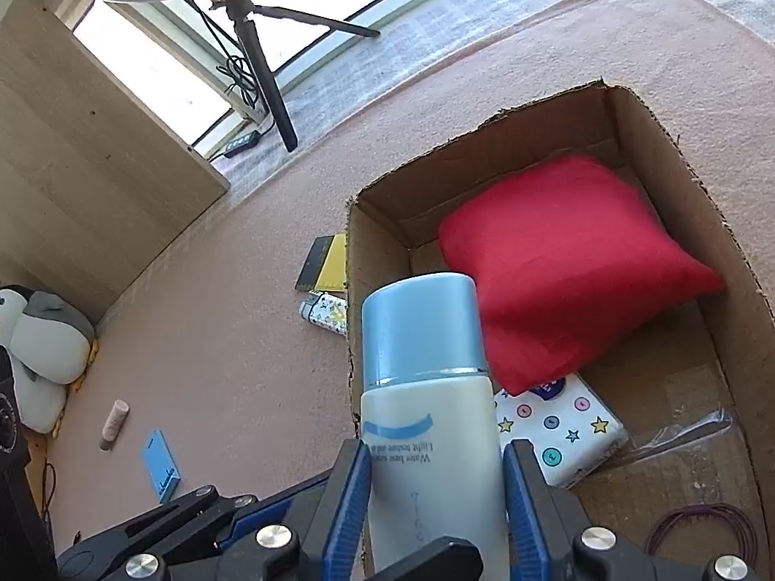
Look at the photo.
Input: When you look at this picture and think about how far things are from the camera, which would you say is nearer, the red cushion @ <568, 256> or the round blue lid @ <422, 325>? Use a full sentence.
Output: Between the round blue lid @ <422, 325> and the red cushion @ <568, 256>, the nearer to the camera turns out to be the round blue lid.
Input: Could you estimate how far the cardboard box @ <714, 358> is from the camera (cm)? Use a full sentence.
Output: The cardboard box @ <714, 358> lies at roughly 17.8 cm from the camera.
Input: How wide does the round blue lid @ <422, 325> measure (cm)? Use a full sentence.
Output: To fit around the round blue lid @ <422, 325>, the fingers should spread 3.2 cm.
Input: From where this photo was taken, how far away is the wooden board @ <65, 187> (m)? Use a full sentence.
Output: The wooden board @ <65, 187> lies at roughly 0.415 m from the camera.
